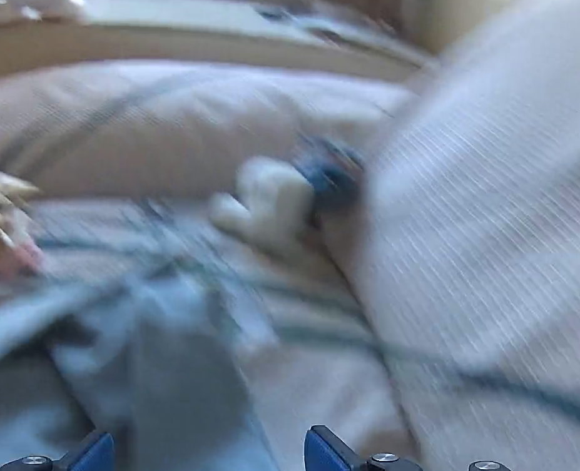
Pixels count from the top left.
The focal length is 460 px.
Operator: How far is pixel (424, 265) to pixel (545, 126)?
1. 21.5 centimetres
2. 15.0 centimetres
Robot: 2. 15.0 centimetres
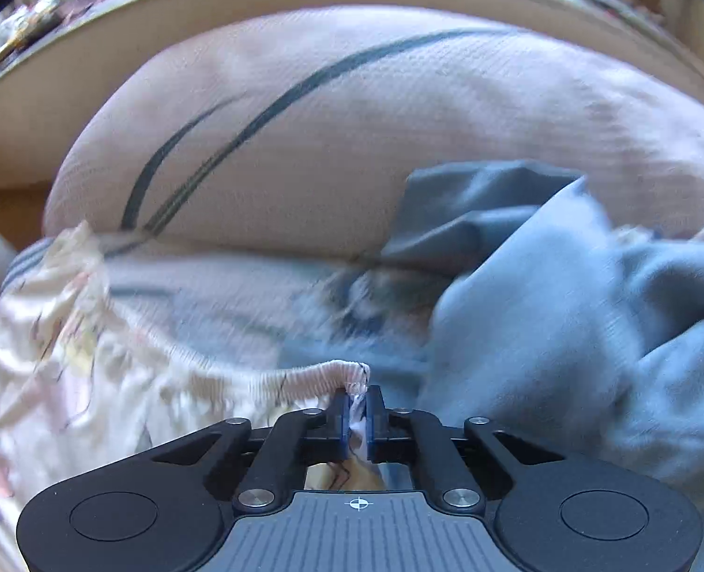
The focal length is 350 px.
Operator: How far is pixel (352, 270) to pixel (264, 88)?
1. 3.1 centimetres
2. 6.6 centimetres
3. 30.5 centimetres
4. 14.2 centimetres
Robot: 4. 14.2 centimetres
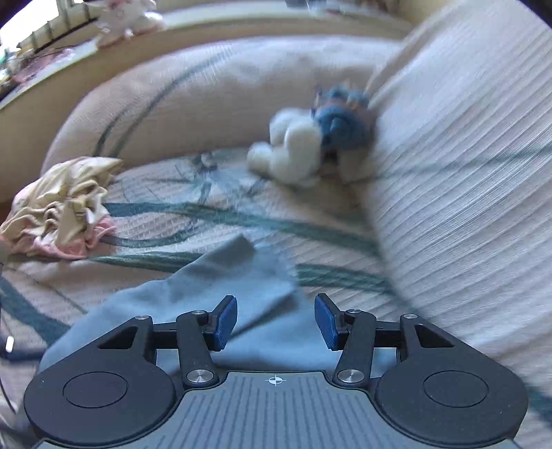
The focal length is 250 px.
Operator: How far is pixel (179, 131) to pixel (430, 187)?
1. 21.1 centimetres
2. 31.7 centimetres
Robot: 2. 31.7 centimetres
